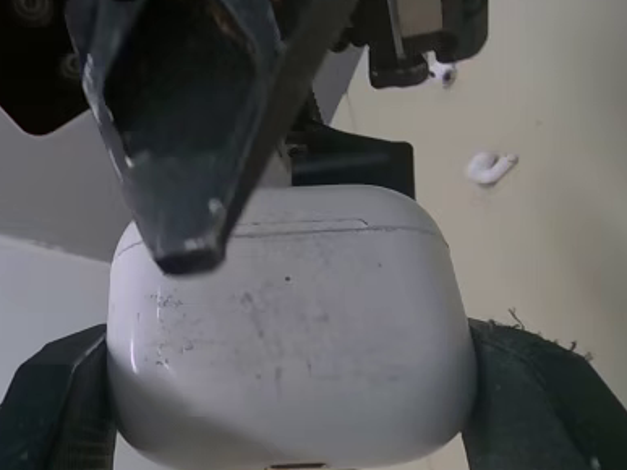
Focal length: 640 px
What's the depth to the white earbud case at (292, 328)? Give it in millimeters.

Close to 86 millimeters.

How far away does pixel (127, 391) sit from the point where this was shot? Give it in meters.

Somewhere near 0.083 meters.

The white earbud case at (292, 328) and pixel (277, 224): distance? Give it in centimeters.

Roughly 1.6 centimeters in a straight line.

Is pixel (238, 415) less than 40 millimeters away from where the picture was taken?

no

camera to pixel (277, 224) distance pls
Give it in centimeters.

The depth is 9.3 centimeters.

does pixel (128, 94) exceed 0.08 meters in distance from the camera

no

